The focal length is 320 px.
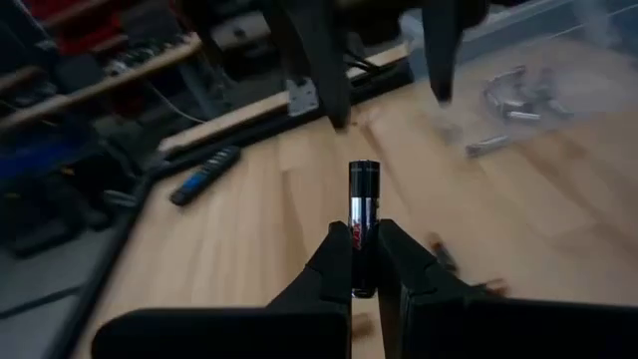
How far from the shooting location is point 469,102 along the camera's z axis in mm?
434

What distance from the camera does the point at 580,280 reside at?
0.230 m

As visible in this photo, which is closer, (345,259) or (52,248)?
(345,259)

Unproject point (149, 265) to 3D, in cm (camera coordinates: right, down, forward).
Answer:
(-22.3, 10.8, 41.5)

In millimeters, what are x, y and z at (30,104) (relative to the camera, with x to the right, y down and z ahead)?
(-2350, -632, 2583)

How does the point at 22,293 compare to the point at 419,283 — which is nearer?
the point at 419,283

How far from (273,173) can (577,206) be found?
14.07 inches

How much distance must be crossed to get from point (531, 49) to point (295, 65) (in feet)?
1.397

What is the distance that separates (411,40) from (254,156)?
296 millimetres

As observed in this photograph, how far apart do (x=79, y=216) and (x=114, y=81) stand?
101.6cm

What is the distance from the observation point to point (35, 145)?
251.0 centimetres

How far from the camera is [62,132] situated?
258.4cm

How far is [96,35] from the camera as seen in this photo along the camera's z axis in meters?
2.862

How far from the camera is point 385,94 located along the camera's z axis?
1.788 ft

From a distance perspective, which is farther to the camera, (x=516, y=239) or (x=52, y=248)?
(x=52, y=248)

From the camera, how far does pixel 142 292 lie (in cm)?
38.0

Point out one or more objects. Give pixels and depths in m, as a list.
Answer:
- table [249,239]: 0.386 m
- dark battery [365,224]: 0.096 m

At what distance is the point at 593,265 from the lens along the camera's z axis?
235mm
